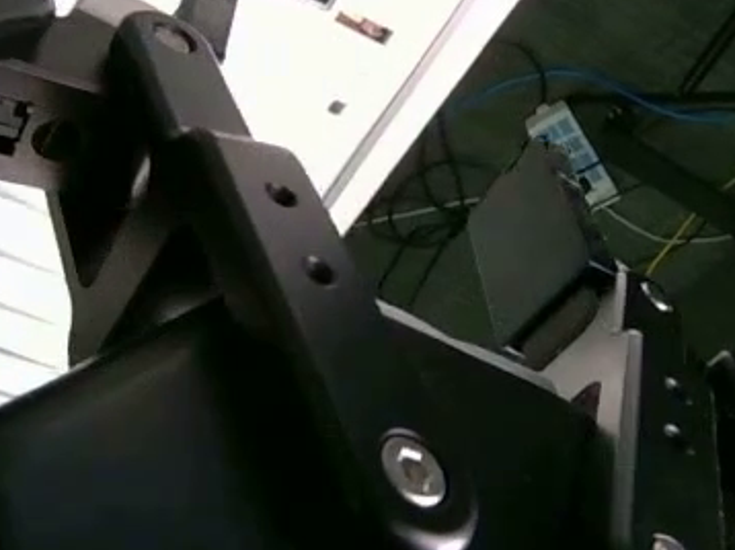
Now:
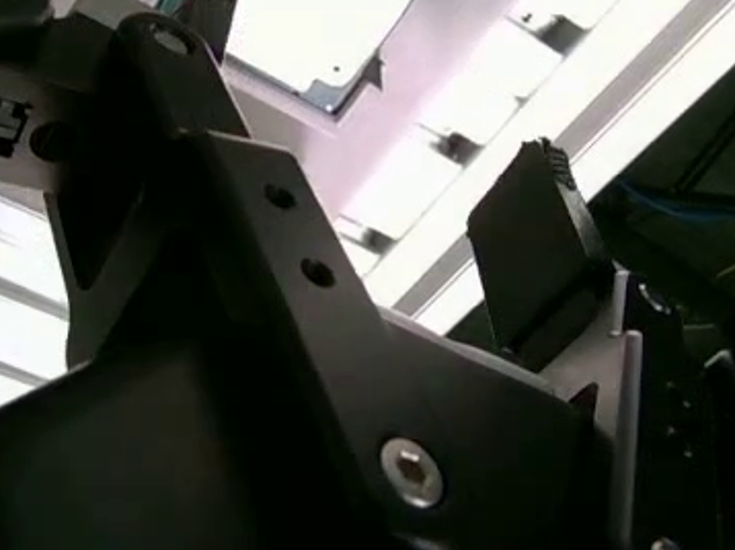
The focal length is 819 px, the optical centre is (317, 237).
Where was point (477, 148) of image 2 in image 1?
out of view
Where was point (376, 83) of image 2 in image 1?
out of view
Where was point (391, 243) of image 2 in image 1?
out of view
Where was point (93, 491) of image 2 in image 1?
on the gripper
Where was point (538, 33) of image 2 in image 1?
out of view
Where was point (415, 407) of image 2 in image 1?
on the gripper
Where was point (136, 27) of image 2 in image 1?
on the gripper
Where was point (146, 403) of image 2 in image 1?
on the gripper
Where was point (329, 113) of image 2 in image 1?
out of view
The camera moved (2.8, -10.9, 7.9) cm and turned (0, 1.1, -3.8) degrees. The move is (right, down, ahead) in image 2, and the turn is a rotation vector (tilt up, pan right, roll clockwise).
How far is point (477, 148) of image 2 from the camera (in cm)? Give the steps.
In image 1: out of view, so can't triangulate
Estimated depth ≈ 22.1 cm
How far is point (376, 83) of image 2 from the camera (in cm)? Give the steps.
In image 1: out of view, so can't triangulate
Estimated depth ≈ 18.7 cm
